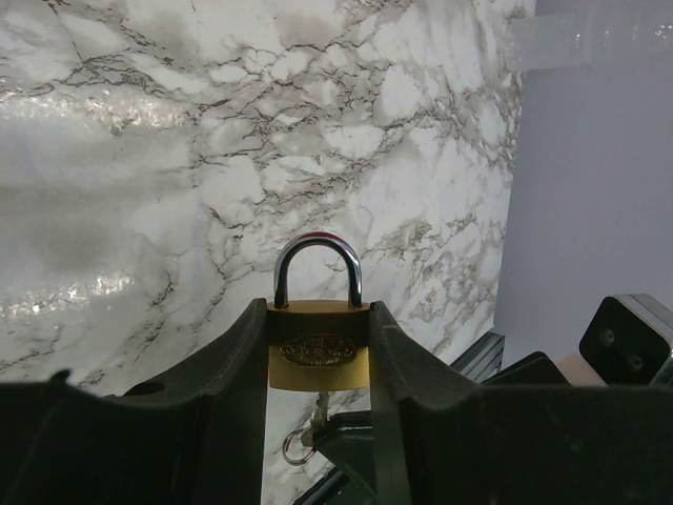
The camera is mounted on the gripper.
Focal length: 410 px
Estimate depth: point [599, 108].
61.9cm

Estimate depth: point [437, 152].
43.4cm

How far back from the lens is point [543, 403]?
3.3cm

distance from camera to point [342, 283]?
33.6cm

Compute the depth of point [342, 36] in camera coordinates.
28.4cm

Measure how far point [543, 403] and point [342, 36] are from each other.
30.1cm

